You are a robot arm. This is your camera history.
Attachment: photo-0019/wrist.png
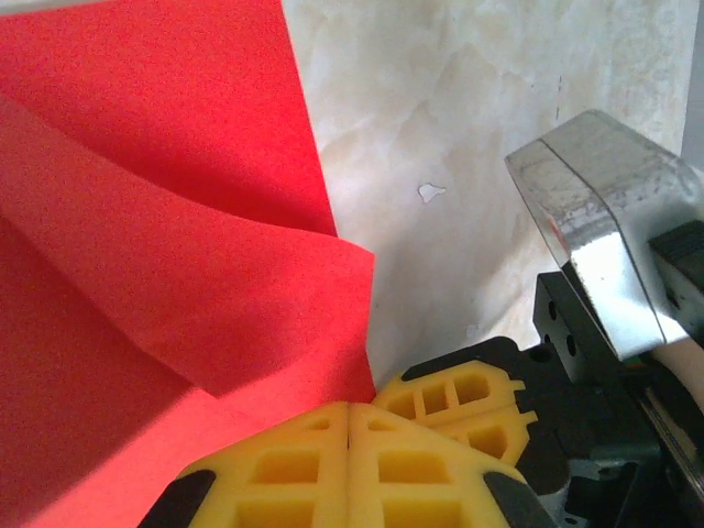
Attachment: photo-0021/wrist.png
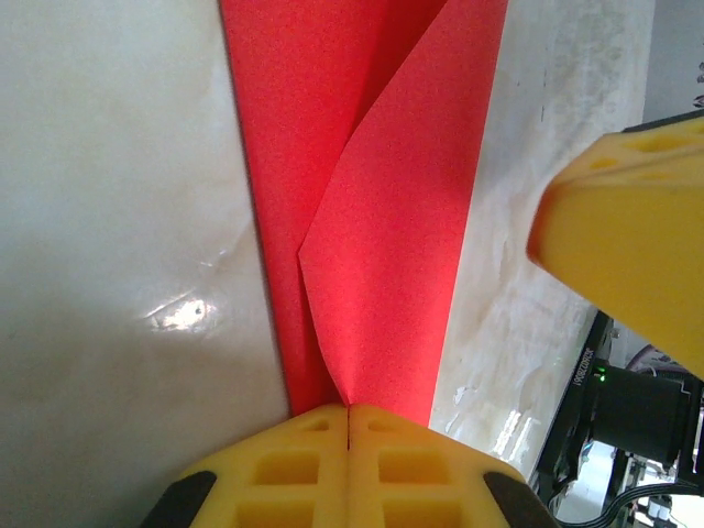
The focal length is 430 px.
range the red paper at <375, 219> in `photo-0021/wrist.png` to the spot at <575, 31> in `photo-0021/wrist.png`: 180 mm
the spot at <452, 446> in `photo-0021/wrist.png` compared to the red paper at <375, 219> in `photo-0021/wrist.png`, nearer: the spot at <452, 446> in `photo-0021/wrist.png`
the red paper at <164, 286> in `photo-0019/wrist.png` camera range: 90 mm
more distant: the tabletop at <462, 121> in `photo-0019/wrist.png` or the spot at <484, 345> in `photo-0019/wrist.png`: the tabletop at <462, 121> in `photo-0019/wrist.png`
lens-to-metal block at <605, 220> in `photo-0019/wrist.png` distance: 71 mm
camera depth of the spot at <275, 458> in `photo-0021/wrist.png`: 71 mm
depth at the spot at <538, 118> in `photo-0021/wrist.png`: 179 mm
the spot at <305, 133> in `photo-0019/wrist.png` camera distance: 110 mm
